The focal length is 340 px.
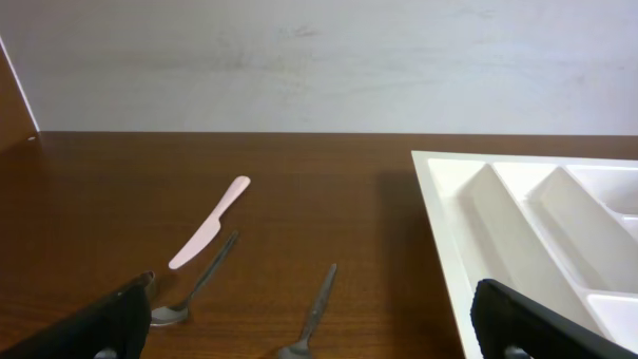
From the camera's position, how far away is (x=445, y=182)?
435 millimetres

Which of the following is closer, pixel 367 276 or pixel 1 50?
pixel 367 276

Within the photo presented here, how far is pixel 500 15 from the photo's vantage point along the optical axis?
0.520 m

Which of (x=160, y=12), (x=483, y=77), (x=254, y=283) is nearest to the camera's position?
(x=254, y=283)

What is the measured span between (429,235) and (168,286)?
0.268 meters

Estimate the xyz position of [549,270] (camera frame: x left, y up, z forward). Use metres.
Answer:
(-0.184, -0.073, 0.273)

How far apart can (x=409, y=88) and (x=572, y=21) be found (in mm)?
255

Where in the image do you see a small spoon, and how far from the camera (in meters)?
[317,304], 0.296 meters

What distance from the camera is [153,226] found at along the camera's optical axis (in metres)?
0.389

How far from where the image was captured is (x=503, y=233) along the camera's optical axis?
1.152ft

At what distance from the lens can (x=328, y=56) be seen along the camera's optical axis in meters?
0.554

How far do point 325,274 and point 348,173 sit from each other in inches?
7.70

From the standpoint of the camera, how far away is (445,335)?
0.270 meters

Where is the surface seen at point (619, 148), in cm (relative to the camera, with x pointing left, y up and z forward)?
(-49.0, 5.1, 56.0)

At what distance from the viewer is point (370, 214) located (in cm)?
40.9

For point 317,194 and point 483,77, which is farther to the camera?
point 483,77

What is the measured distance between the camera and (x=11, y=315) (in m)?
0.285

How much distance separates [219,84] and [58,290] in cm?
38.4
